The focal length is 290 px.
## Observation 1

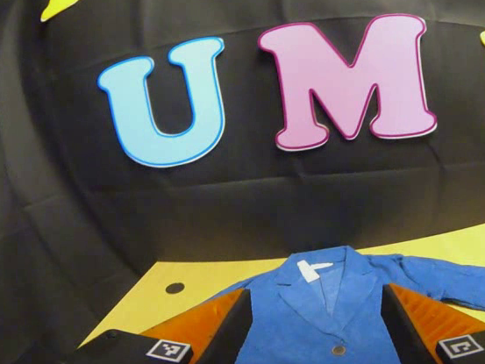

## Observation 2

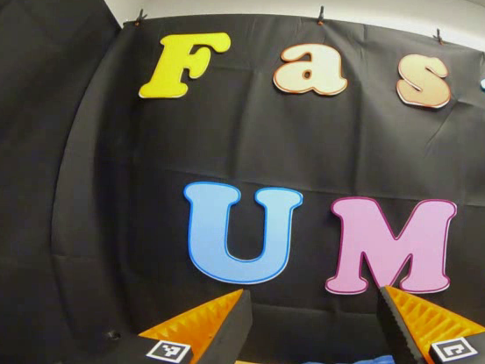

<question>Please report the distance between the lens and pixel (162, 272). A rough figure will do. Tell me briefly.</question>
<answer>Close to 80 cm.</answer>
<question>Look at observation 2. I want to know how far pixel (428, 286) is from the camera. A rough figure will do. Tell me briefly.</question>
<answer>Close to 61 cm.</answer>
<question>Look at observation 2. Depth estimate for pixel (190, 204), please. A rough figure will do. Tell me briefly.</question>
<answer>Maybe 78 cm.</answer>
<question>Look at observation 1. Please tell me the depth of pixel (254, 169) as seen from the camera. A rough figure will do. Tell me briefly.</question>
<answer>About 63 cm.</answer>
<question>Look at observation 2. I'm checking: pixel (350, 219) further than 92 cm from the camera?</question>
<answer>No.</answer>
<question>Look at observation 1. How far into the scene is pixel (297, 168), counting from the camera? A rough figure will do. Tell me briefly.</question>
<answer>Somewhere near 61 cm.</answer>
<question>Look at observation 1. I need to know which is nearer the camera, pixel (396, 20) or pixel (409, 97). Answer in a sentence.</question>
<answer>Pixel (396, 20) is nearer the lens.</answer>
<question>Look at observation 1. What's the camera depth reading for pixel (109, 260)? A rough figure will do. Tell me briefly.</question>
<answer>Depth: 89 cm.</answer>
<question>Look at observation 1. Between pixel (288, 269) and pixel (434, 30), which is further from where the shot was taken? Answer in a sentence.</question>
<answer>Pixel (288, 269) is the more distant one.</answer>
